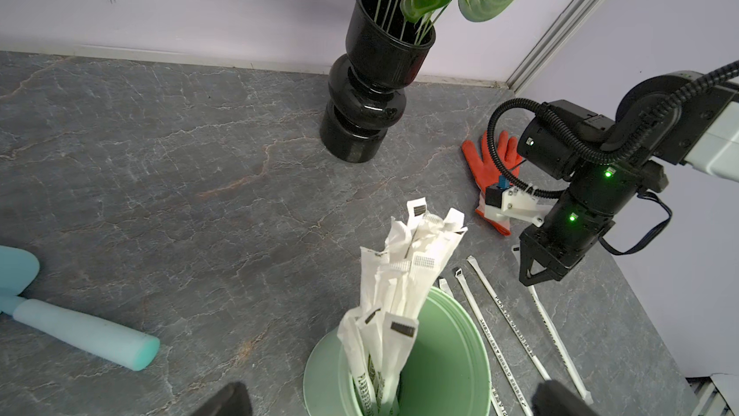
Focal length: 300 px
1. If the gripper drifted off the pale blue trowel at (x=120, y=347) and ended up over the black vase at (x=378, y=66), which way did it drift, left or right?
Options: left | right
right
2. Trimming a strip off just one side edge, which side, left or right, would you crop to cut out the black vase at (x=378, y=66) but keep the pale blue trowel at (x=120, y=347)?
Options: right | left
right
